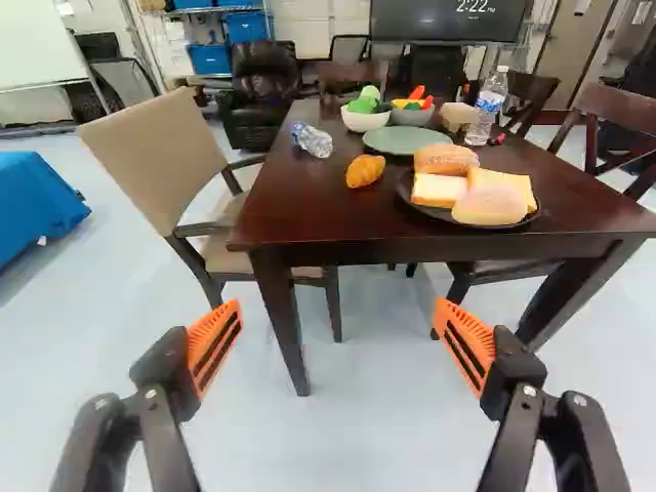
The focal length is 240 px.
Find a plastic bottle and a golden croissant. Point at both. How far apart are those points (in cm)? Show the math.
Plastic bottle: at (313, 139), depth: about 60.8 cm
Golden croissant: at (366, 170), depth: about 49.9 cm
Gap across the image: about 16.6 cm
Depth gap = 60.8 - 49.9 = 10.9 cm
Total distance = sqrt(gap across the image^2 + depth gap^2) = sqrt(16.6^2 + 10.9^2) = 19.9 cm
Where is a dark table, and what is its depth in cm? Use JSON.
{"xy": [309, 217], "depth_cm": 42.2}
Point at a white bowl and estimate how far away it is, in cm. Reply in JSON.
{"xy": [366, 120], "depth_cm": 75.6}
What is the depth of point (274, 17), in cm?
292.3
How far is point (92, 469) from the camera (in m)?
0.078
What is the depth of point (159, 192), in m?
0.625
